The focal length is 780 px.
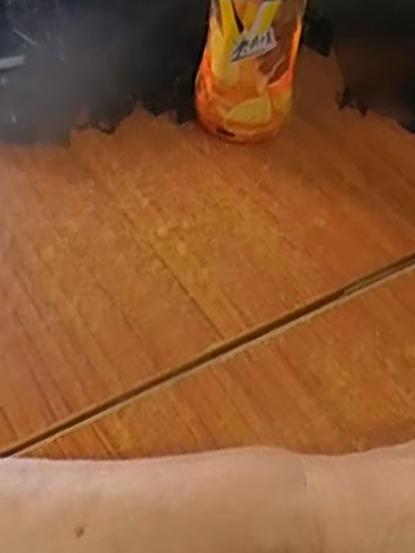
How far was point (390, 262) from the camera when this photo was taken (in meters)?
0.462

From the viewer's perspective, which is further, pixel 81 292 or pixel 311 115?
pixel 311 115

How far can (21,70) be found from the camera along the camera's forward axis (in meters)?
0.528

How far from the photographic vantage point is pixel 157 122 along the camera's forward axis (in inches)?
20.97

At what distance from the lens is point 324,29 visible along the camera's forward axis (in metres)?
0.617

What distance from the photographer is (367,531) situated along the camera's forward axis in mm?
286

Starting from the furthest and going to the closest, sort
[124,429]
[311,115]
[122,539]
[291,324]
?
[311,115] > [291,324] > [124,429] > [122,539]

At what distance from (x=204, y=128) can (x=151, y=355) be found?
188 mm

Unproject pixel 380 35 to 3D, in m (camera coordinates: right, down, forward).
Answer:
(0.137, -0.190, 0.596)

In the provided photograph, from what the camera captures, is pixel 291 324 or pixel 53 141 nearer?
pixel 291 324

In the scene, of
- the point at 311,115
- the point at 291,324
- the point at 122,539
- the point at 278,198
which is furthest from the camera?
the point at 311,115

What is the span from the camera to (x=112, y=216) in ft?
1.521

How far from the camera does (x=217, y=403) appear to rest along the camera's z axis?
38.2 centimetres

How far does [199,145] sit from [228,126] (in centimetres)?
2.5

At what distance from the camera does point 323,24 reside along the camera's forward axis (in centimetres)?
61.7

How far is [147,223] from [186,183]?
0.145 feet

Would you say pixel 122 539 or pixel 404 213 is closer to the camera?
pixel 122 539

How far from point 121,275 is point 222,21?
169 millimetres

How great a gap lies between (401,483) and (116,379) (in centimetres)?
15.0

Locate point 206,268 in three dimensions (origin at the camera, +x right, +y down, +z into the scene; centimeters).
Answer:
(0.0, -0.5, 44.3)

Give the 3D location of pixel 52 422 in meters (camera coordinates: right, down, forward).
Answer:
(-0.071, 0.066, 0.369)

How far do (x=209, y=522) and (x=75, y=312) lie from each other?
15.9 cm

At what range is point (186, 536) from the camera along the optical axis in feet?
0.939
